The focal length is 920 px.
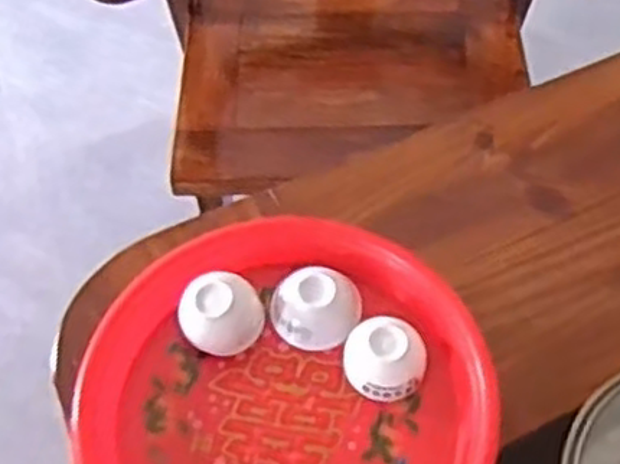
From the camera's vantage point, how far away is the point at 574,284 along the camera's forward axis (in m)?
0.649

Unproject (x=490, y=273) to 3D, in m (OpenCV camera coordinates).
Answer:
(0.127, 0.028, 0.649)

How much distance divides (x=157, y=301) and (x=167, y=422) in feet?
0.267

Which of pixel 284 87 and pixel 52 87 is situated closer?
pixel 284 87

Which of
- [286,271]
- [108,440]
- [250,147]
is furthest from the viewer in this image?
[250,147]

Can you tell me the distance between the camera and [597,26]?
63.20 inches

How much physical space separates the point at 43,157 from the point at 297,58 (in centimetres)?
62.0

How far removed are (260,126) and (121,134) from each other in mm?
621

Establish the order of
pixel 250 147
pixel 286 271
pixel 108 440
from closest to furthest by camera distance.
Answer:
1. pixel 108 440
2. pixel 286 271
3. pixel 250 147

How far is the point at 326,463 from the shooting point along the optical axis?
1.911 ft

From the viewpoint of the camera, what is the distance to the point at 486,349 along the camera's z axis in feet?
1.994

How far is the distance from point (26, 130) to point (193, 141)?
651 mm

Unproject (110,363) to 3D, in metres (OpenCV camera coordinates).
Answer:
(-0.129, 0.084, 0.610)

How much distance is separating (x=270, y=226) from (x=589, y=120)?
0.289 meters

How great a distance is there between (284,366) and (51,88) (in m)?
1.306

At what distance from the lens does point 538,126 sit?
73.6cm

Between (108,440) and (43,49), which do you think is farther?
(43,49)

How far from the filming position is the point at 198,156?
114.5 centimetres

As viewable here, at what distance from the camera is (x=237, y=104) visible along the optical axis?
3.923 ft

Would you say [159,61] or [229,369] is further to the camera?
[159,61]

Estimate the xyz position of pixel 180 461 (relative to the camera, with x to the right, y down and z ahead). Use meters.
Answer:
(-0.080, 0.141, 0.590)

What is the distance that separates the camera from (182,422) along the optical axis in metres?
0.602

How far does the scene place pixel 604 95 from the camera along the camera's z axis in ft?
2.494
